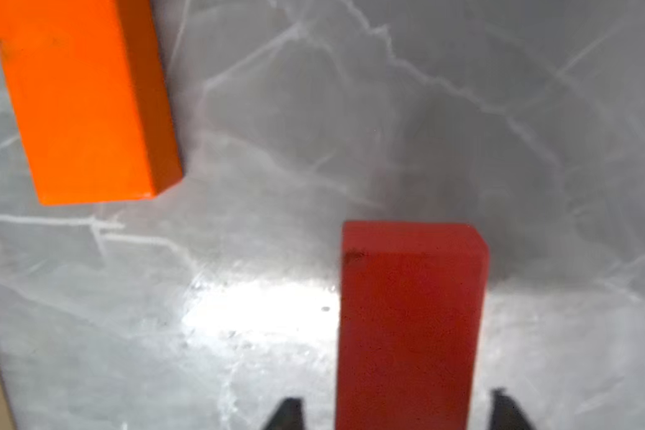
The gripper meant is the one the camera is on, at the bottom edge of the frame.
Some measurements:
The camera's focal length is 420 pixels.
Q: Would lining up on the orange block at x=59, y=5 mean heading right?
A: No
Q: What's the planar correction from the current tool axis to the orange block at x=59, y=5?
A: Left: 70 mm, up: 80 mm
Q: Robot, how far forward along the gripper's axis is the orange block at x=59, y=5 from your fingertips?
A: 34 mm
